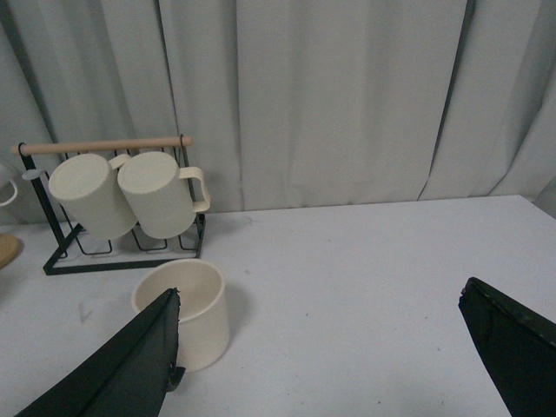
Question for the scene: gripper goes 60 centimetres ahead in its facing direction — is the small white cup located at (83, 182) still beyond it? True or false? false
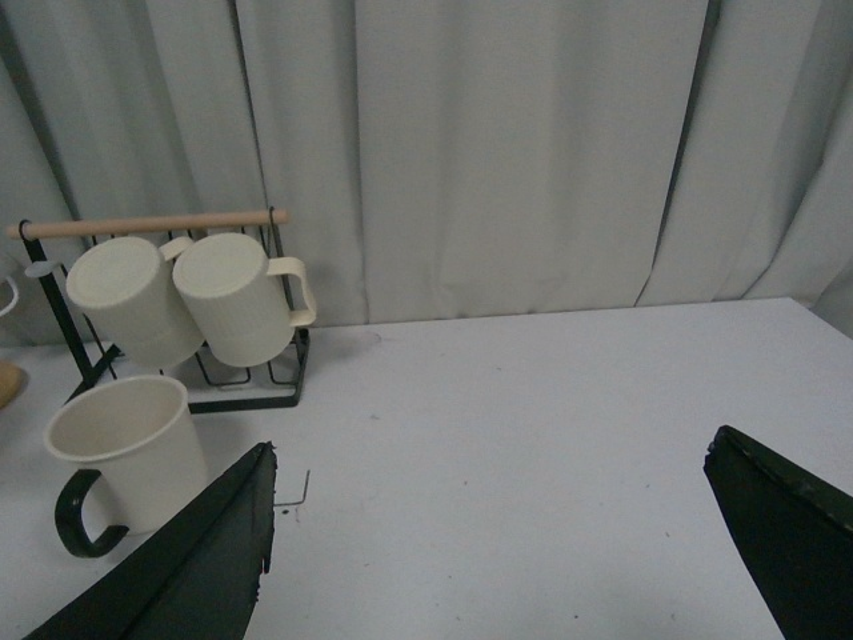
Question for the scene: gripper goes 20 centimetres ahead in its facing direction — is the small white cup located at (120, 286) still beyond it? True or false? true
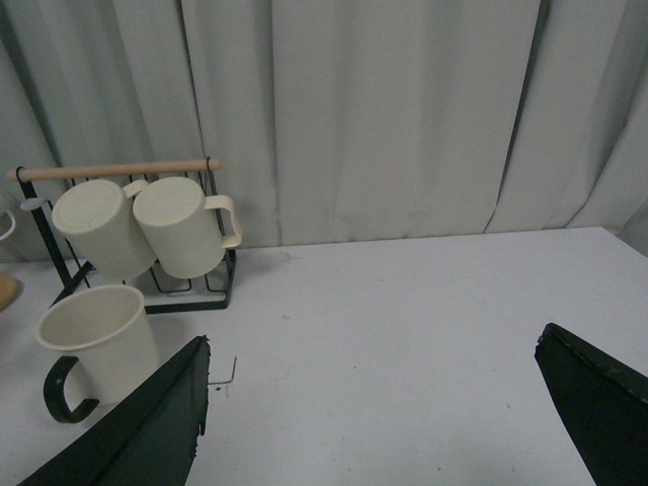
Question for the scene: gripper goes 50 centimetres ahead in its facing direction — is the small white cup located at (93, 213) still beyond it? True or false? false
